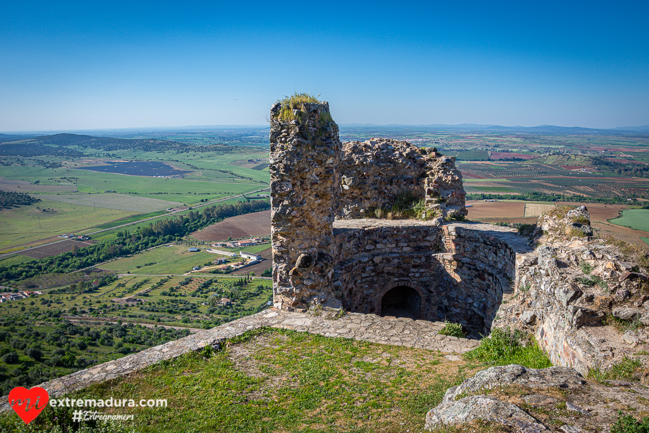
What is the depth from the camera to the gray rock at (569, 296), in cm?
468.4
